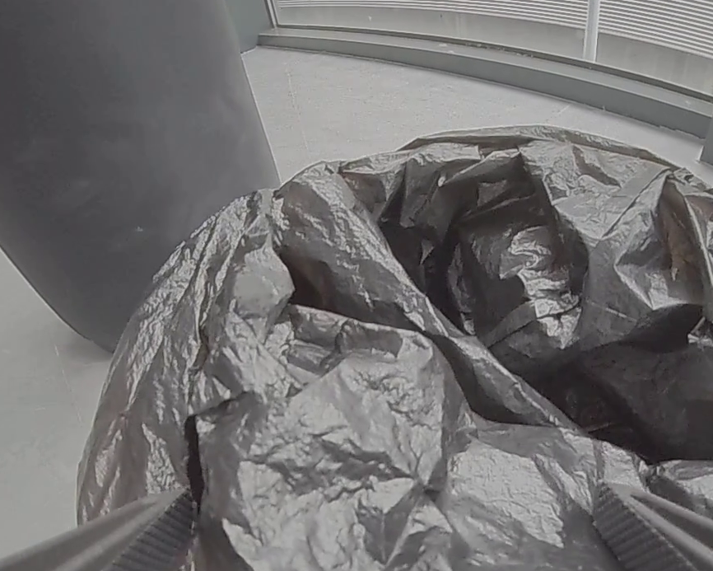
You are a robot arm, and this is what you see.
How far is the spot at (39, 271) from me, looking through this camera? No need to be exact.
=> approximately 341 mm
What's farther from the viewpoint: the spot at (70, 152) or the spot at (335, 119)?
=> the spot at (335, 119)
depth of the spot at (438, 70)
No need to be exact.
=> approximately 907 mm
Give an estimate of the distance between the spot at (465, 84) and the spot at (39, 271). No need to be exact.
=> approximately 813 mm
